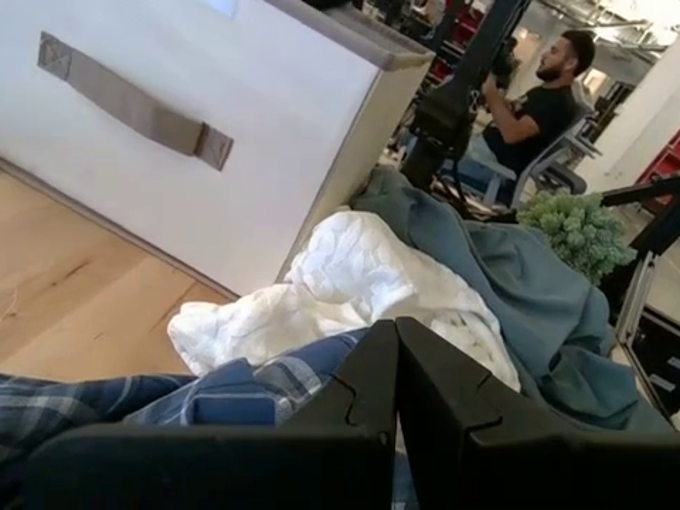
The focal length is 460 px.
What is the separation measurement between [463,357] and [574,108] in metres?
2.622

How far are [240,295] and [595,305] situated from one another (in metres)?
0.317

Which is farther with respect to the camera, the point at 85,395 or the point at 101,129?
the point at 101,129

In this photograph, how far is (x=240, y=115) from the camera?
293 mm

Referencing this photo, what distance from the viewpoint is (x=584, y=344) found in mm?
392

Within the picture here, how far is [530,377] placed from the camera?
0.329 metres

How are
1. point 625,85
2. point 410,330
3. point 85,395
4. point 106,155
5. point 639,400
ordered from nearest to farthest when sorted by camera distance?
point 410,330
point 85,395
point 106,155
point 639,400
point 625,85

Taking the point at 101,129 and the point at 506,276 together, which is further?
the point at 506,276

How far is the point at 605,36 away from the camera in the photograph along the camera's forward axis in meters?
3.967

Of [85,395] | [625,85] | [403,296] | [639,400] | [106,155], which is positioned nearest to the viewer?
[85,395]

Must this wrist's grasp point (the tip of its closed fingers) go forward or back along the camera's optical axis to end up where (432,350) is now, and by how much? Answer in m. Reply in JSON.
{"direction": "back", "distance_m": 0.026}

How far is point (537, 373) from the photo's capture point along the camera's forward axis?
332 mm

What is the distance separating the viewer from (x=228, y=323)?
0.911 feet

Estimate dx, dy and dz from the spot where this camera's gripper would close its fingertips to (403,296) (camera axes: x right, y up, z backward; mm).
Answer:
(28, -6, -179)

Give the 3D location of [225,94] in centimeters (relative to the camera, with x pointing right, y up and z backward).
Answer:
(-7.1, 10.1, -28.9)

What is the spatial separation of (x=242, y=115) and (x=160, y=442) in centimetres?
28.2

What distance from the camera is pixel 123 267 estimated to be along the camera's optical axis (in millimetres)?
338

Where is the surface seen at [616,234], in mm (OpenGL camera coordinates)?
(381, 28, -622)

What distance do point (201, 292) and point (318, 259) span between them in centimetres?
10.9

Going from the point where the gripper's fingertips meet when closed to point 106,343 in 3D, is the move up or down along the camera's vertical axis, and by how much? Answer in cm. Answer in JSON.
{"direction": "down", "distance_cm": 3.4}

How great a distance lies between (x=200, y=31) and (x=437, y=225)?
8.59 inches

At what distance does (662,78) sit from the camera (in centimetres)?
315.7

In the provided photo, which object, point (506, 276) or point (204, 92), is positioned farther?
point (506, 276)

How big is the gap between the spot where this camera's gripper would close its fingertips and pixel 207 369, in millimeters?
200

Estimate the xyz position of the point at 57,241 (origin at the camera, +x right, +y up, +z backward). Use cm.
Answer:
(-20.3, 1.0, -33.0)

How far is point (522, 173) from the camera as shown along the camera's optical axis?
2656mm

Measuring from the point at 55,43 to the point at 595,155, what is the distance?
383.9 centimetres
